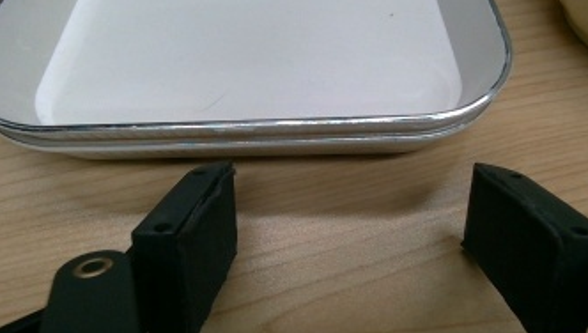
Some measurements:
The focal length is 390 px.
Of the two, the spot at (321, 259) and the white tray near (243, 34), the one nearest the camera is the spot at (321, 259).
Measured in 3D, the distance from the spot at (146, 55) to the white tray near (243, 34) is 3.5 cm.
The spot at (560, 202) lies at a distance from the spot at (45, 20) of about 16.4 cm.
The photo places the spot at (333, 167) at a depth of 11.7 cm.
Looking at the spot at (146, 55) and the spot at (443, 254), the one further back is the spot at (146, 55).
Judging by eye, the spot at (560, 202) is 7.1 cm from the camera.
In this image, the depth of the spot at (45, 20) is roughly 13.9 cm.
